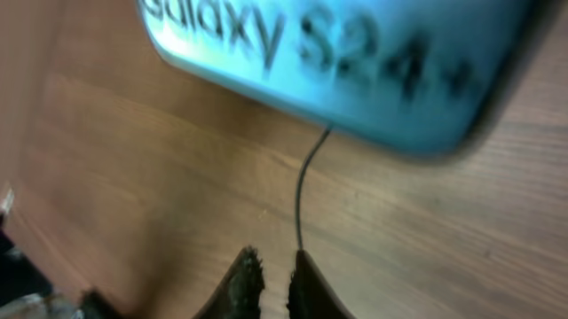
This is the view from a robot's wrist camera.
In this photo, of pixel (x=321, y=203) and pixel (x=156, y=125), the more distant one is pixel (x=156, y=125).
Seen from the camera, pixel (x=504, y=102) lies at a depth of 28.6 centimetres.
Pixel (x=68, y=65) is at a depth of 69.2 centimetres.
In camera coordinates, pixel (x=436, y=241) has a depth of 30.2 centimetres.
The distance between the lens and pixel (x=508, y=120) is 28.3 centimetres.
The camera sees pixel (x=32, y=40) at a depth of 69.2 centimetres.
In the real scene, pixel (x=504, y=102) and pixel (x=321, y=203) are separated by 22.1 centimetres, point to point.
